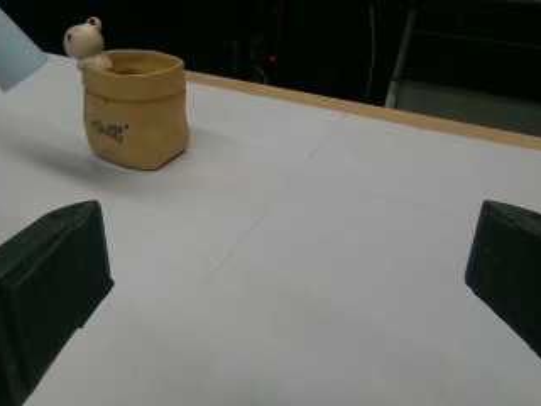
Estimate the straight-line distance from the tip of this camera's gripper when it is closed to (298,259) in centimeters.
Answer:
10.9

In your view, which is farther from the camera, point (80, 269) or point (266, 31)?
point (266, 31)

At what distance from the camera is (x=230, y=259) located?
0.214 metres

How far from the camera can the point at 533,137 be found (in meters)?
0.419

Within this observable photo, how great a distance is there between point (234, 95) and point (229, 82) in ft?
0.378

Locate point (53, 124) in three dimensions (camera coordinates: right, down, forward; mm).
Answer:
(-217, -79, 357)

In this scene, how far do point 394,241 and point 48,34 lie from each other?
4.547ft

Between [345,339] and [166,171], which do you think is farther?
[166,171]

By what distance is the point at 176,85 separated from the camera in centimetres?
27.2

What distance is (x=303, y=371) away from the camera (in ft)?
0.527

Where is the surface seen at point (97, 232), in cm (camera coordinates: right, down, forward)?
(-3.9, 0.7, 8.1)

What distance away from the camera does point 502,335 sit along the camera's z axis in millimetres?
181

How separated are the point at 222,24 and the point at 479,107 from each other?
1.097m

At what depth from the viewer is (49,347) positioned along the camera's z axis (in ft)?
0.213

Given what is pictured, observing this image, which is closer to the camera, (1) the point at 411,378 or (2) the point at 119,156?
(1) the point at 411,378

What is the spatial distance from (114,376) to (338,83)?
1.770 m

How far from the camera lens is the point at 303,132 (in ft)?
1.200

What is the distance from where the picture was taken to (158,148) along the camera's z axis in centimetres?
28.3

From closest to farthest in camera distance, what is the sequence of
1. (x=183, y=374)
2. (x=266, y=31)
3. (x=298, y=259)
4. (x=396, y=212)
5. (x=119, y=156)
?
1. (x=183, y=374)
2. (x=298, y=259)
3. (x=396, y=212)
4. (x=119, y=156)
5. (x=266, y=31)

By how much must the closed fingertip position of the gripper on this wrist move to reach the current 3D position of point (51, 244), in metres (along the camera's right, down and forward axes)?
(-0.045, 0.001, -0.046)

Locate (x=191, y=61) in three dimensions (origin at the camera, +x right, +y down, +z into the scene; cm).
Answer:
(-31.0, -55.6, 143.2)

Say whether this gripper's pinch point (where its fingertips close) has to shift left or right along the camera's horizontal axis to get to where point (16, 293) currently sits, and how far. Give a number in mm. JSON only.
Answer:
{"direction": "left", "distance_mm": 44}

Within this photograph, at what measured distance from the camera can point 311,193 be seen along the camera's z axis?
27.7 cm

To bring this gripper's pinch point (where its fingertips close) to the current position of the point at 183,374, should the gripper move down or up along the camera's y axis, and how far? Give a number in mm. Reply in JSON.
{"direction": "down", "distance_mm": 67}

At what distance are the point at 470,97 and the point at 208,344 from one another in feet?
5.435

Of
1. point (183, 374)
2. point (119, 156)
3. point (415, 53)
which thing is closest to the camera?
point (183, 374)

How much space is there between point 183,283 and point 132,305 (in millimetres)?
28
